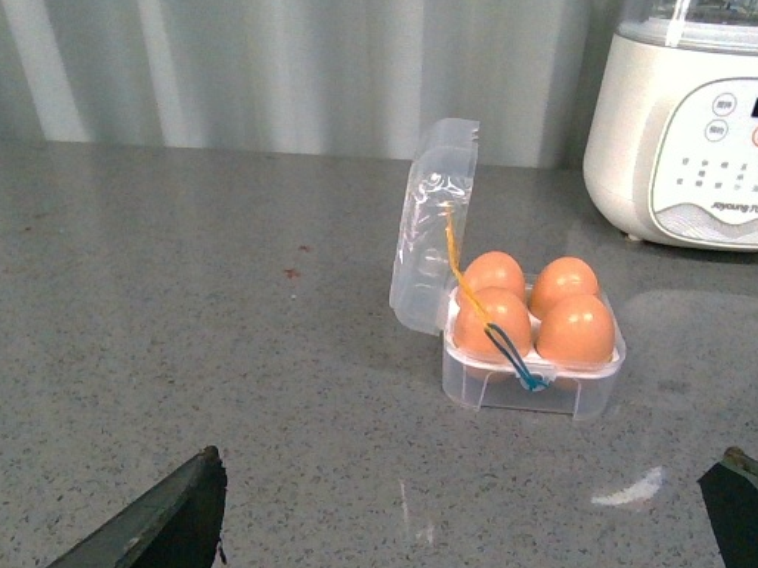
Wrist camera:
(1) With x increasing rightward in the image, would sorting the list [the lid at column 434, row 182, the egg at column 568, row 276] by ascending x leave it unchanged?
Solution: yes
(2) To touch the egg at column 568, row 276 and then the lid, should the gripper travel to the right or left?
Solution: left
